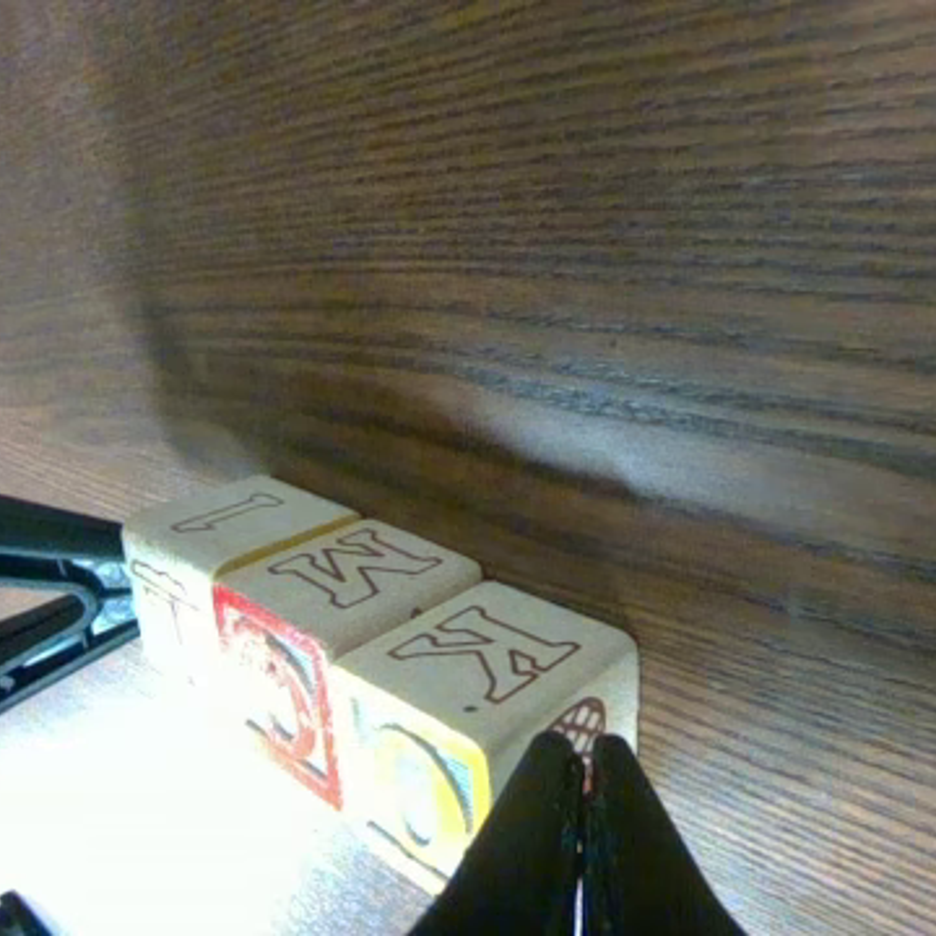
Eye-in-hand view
The forward offset of the pale wooden block at pixel 505,666 from the gripper's fingertips along the gripper's pointing direction is 1.7 centimeters.
To point right at the pale wooden block at pixel 505,666, I need to shift 0.9 centimeters left and 0.2 centimeters up.
